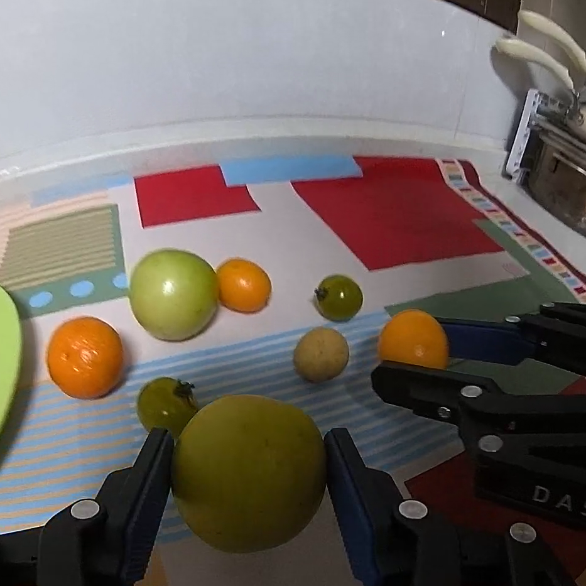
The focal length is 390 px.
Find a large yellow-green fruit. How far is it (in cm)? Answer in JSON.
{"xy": [250, 456], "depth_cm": 9.7}
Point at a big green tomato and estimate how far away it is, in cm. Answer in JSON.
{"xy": [174, 287], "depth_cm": 19.3}
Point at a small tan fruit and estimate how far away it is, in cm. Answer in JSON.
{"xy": [320, 352], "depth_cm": 19.1}
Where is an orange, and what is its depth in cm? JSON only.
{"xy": [86, 349], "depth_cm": 17.1}
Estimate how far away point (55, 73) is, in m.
0.264
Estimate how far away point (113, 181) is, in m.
0.343
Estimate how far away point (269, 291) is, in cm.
23.1
